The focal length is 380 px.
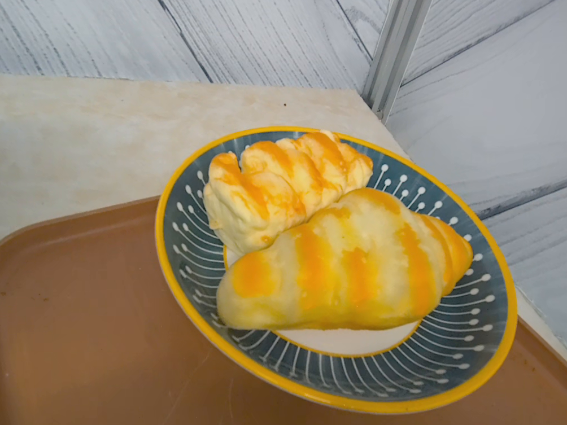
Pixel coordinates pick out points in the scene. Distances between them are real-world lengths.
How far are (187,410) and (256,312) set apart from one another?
0.050 metres

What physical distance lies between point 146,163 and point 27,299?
0.428ft

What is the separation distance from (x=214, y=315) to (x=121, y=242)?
0.085 m

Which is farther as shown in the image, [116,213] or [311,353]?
[116,213]

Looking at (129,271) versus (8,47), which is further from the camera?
(8,47)

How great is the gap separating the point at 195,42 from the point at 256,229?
0.269 m

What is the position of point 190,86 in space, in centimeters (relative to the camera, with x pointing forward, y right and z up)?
(40.4, -9.9, 12.2)

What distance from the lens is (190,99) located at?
383 millimetres

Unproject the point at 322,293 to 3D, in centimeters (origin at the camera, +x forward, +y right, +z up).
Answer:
(16.9, 1.7, -3.4)

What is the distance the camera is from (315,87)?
1.501 ft

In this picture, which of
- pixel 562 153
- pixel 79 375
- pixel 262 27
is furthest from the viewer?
pixel 262 27

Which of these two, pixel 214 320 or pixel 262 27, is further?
pixel 262 27

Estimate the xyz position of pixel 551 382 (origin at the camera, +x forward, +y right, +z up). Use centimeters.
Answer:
(21.1, 15.0, -8.9)

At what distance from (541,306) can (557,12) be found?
23.0 cm

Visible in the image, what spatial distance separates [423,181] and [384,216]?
9.6cm

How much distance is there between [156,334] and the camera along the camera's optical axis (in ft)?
0.616

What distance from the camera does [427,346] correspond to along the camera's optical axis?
195 millimetres

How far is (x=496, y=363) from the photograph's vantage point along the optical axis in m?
0.167

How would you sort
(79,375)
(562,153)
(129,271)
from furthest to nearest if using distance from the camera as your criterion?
(562,153), (129,271), (79,375)

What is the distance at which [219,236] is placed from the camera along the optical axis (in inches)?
8.50

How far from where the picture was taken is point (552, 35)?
32.8cm

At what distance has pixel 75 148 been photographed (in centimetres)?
29.1

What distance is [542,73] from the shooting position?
33.5 cm
